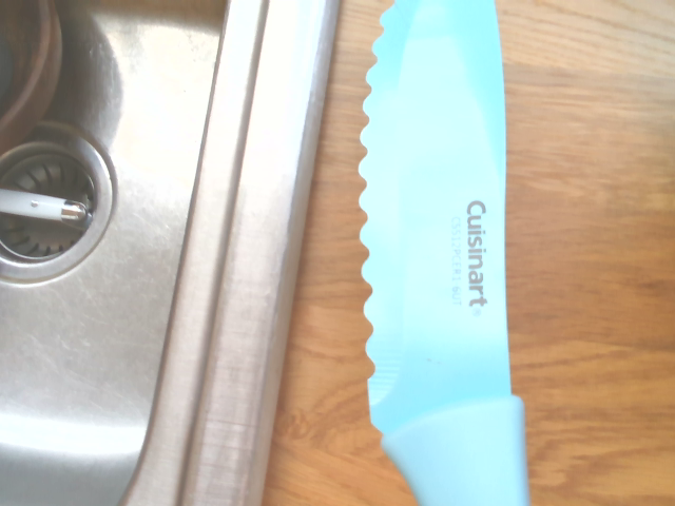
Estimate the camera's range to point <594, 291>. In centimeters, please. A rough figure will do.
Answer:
22
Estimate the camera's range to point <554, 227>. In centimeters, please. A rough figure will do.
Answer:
23
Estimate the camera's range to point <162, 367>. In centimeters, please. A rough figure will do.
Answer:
22
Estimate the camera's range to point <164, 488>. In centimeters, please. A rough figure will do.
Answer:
21
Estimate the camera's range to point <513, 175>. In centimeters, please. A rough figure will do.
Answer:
23
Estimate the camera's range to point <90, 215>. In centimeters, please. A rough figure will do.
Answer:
24
